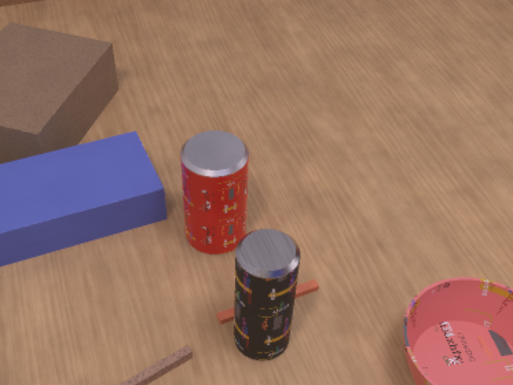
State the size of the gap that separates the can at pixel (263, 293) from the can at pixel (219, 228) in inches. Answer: 3.3
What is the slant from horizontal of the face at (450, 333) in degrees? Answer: 0
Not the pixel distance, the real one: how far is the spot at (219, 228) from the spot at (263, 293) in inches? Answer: 5.9
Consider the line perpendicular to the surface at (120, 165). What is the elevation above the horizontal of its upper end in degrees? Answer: 90
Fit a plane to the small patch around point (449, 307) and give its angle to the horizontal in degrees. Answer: 70
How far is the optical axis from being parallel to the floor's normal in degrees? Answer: 45
